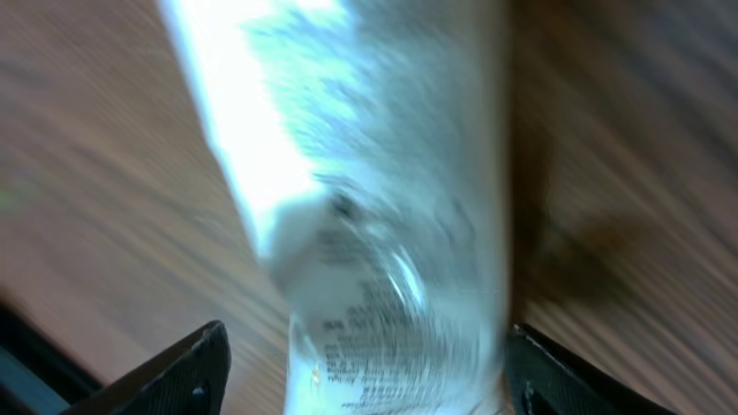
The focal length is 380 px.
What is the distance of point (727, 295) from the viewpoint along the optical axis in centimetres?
8.7

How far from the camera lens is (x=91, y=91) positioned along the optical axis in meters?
0.134

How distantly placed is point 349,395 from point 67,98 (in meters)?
0.149

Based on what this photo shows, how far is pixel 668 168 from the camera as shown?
0.080 metres

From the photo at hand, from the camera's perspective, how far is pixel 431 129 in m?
0.088

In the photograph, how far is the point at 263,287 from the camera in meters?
0.148

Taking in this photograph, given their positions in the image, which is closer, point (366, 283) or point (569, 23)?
point (569, 23)

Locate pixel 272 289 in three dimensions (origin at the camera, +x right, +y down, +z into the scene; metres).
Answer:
(-0.036, 0.033, 0.146)

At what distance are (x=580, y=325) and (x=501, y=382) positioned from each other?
0.095ft

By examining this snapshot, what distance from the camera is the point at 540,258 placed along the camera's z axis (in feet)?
0.328

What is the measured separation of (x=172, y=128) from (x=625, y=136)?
132 millimetres

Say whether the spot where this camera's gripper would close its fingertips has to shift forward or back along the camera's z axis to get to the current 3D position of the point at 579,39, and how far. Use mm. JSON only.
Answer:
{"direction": "back", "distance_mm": 19}

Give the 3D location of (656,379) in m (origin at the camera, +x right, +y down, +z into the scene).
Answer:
(0.081, 0.049, 0.103)

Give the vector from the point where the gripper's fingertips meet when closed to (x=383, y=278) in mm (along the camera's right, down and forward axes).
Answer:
(5, -16, 3)

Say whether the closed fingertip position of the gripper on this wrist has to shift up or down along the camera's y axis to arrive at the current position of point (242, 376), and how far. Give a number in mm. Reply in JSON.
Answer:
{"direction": "down", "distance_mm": 50}

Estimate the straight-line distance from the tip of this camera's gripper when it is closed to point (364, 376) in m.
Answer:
0.017

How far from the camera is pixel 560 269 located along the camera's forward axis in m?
0.099

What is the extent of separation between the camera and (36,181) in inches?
6.90

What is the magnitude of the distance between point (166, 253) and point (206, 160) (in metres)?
0.058

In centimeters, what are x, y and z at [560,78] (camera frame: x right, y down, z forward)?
(4.2, -2.7, 8.0)

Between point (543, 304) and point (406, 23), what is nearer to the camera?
point (406, 23)

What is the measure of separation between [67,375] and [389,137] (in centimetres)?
28.4

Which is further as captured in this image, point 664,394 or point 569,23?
point 664,394

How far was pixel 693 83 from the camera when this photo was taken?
72 millimetres

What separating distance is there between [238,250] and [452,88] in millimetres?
100
